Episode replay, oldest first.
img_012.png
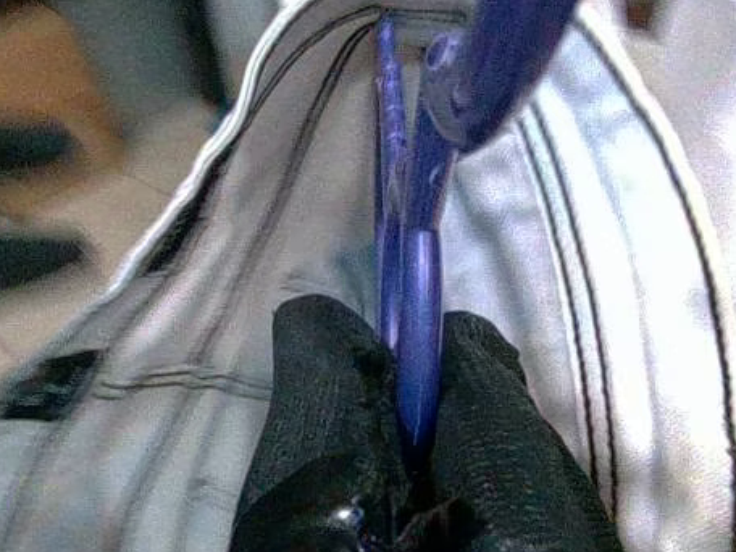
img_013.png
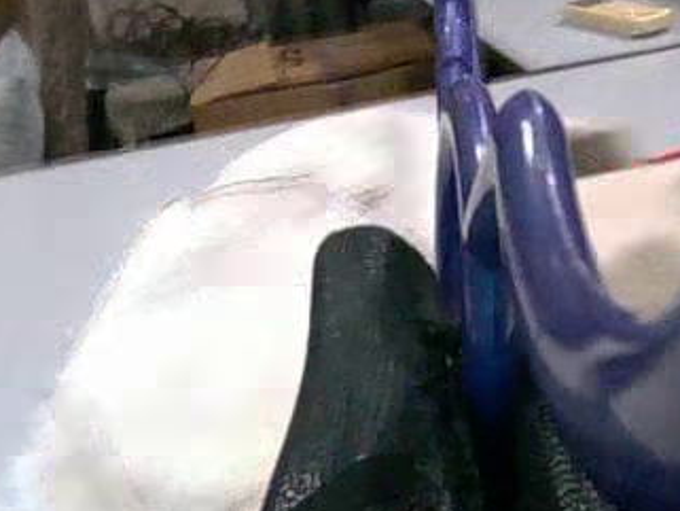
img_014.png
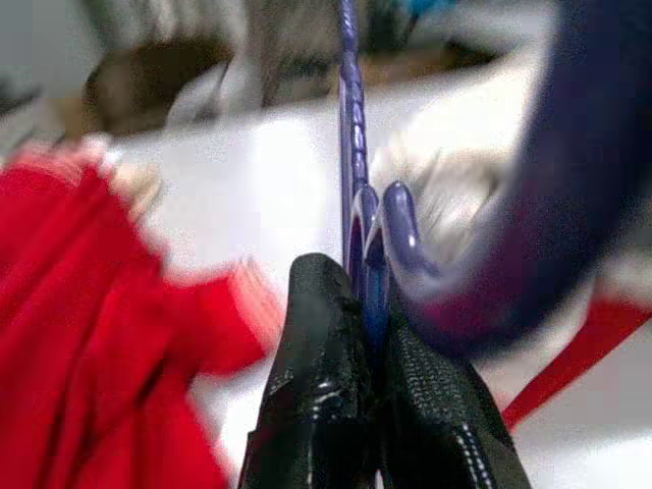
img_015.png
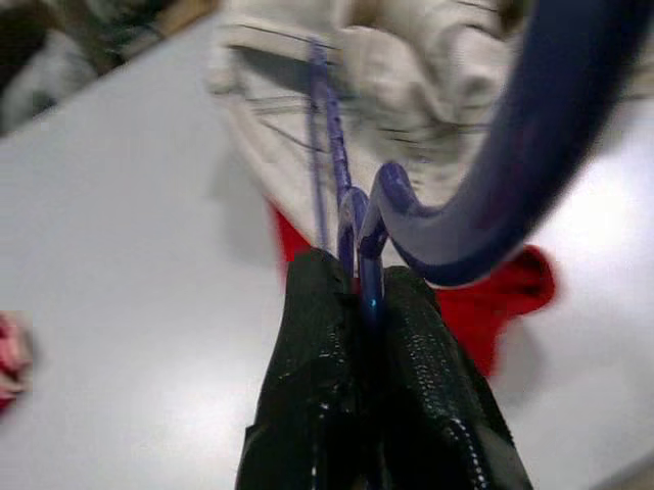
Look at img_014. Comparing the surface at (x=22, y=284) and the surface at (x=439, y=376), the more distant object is the surface at (x=22, y=284).
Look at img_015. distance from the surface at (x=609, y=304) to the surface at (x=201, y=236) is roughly 25.2 centimeters
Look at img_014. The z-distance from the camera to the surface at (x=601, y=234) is 5.2 centimeters.
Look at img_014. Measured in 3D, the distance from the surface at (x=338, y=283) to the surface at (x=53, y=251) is 24.3 centimeters.
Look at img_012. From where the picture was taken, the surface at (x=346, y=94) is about 14.2 centimeters away.
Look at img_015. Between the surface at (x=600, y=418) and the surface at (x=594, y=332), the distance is 3.4 centimeters.
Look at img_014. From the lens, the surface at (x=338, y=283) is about 7.9 centimeters away.
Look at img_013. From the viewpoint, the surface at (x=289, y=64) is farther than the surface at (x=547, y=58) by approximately 68.0 centimeters.
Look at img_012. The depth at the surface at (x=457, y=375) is 7.6 centimeters.
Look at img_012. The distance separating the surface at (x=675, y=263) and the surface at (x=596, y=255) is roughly 1.3 centimeters.
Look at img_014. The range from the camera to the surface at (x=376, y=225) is 7.5 centimeters.
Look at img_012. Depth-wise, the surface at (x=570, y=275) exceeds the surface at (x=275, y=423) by 5.8 centimeters.
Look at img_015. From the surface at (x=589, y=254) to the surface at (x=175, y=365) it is 22.7 centimeters.
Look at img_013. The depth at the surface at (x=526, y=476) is 6.7 centimeters.
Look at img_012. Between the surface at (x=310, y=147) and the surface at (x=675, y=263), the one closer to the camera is the surface at (x=675, y=263).
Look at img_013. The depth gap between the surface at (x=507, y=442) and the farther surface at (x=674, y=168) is 23.3 centimeters.
